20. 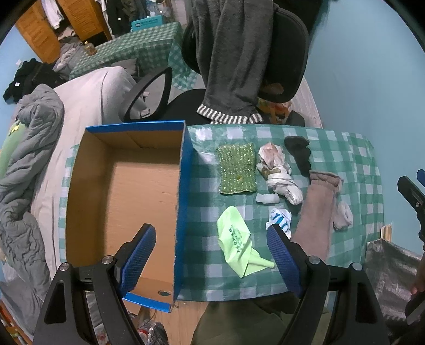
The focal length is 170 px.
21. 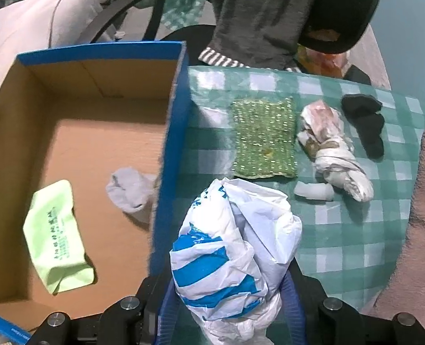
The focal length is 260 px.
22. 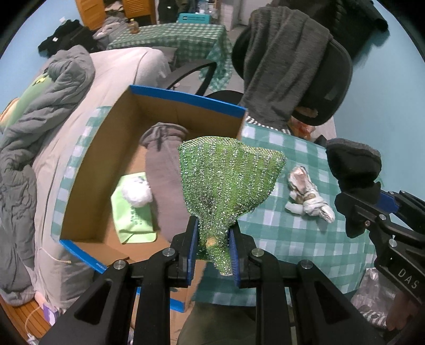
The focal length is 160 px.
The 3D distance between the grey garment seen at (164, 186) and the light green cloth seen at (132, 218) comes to 9.6 cm.
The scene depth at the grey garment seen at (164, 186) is 25.1 cm.
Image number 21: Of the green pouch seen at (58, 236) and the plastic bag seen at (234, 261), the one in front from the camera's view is the plastic bag.
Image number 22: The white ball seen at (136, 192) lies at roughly 22.2 cm from the camera.
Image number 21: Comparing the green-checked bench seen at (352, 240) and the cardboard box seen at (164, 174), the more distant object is the green-checked bench.
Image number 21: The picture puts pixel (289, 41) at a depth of 52.9 cm.
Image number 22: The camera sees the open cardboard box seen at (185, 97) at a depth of 23.9 cm.
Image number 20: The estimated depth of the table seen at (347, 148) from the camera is 36.3 cm.
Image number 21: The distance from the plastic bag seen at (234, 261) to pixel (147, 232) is 22.1 cm.
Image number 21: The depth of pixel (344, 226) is 28.3 cm.
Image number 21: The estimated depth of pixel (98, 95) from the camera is 32.1 cm.
